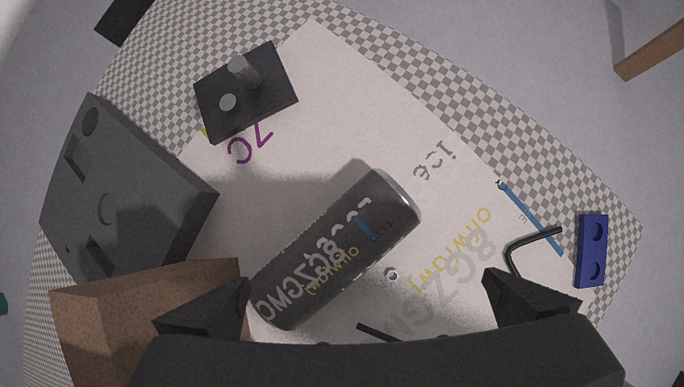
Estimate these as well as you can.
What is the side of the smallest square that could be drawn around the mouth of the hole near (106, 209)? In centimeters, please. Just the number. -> 3.3
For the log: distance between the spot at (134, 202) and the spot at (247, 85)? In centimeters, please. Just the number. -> 14.8
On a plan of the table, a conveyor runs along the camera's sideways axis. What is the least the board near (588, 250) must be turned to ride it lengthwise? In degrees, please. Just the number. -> 88
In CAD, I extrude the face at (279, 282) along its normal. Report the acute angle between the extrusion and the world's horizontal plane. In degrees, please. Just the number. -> 71
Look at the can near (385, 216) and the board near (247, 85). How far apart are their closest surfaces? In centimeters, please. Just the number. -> 9.2
